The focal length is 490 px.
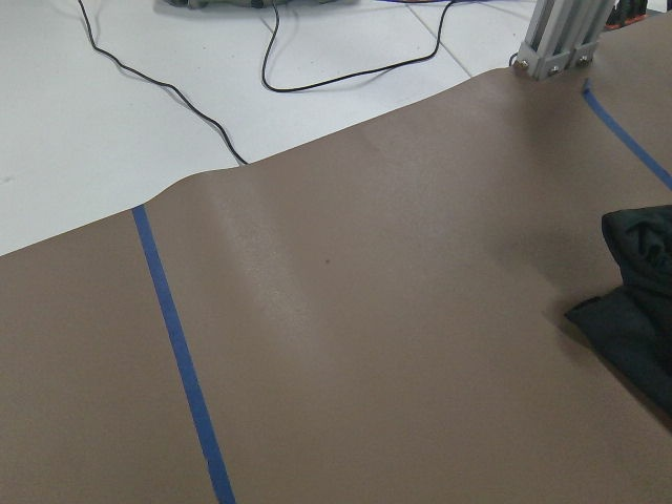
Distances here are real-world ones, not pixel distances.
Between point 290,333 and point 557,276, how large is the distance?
19.6cm

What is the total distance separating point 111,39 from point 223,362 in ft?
1.850

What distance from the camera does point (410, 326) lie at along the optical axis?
1.113ft

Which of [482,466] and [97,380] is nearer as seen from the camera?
[482,466]

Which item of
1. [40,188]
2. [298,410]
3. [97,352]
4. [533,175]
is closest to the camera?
[298,410]

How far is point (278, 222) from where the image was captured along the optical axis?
0.388 meters

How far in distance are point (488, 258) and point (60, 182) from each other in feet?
1.561

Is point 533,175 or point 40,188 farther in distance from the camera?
point 40,188

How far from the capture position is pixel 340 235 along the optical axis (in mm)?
379

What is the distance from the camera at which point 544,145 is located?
41.4 centimetres

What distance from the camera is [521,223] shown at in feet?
1.237

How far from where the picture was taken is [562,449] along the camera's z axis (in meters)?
0.296

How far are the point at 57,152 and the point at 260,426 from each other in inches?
17.82

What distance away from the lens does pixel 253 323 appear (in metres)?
0.346

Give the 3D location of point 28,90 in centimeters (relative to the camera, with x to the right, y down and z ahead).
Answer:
(-40.1, -21.4, 63.4)

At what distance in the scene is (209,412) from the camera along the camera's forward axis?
31.7 cm

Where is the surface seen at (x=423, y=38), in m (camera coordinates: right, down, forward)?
(0.117, -0.290, 0.654)

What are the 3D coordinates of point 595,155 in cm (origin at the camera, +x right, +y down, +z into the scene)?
(21.6, -8.2, 40.6)

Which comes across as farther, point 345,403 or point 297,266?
point 297,266

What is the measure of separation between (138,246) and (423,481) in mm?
268

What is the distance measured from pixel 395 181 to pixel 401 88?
9.99 inches

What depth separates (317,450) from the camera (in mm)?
302

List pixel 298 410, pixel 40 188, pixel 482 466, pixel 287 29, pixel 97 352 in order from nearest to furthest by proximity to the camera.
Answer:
pixel 482 466, pixel 298 410, pixel 97 352, pixel 40 188, pixel 287 29
